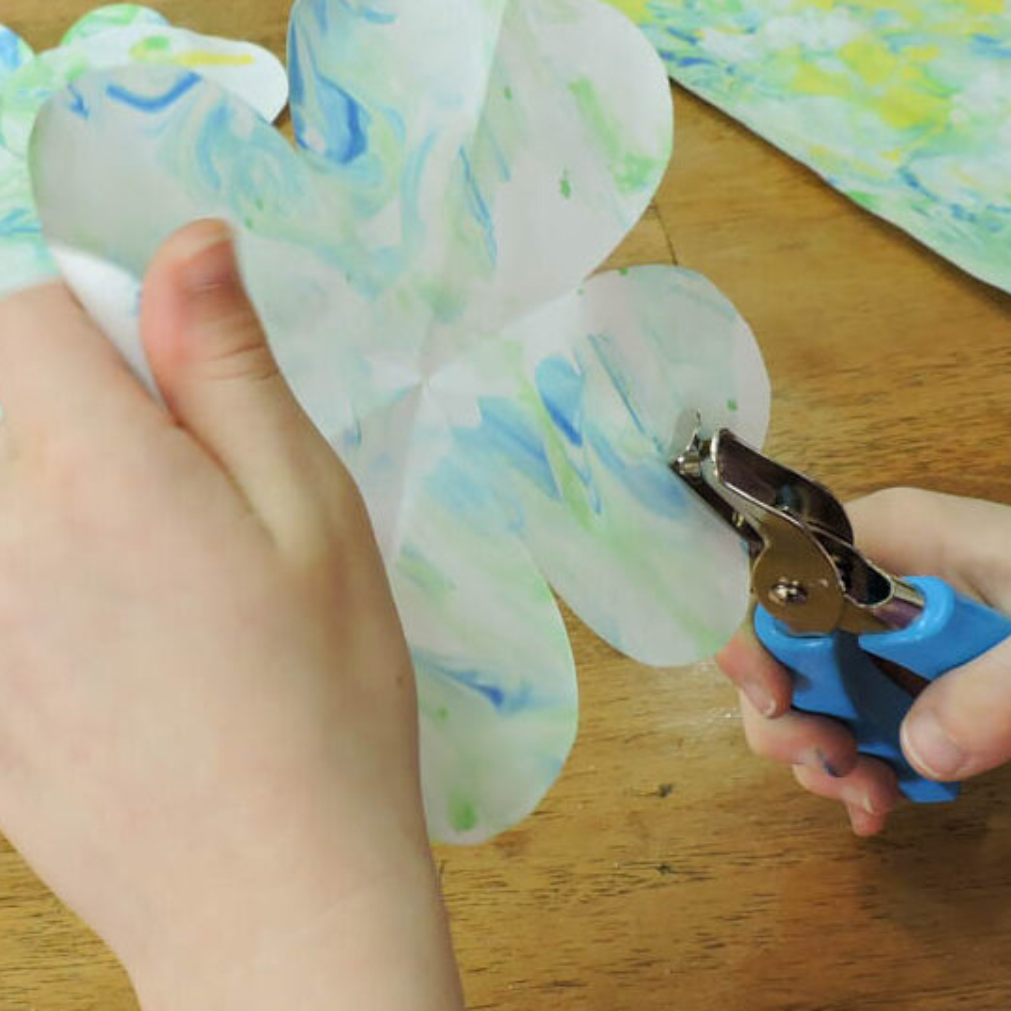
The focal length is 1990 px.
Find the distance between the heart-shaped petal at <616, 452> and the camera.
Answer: 44.2 centimeters
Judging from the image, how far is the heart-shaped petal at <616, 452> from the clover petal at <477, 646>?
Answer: 5.4 centimeters
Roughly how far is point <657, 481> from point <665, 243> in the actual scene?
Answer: 21.9 centimeters
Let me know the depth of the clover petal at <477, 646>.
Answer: 42.6 centimeters
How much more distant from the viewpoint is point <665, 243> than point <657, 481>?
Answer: 20.4 centimeters
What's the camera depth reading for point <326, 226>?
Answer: 41.6 centimeters
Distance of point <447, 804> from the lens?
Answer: 42.2 centimeters
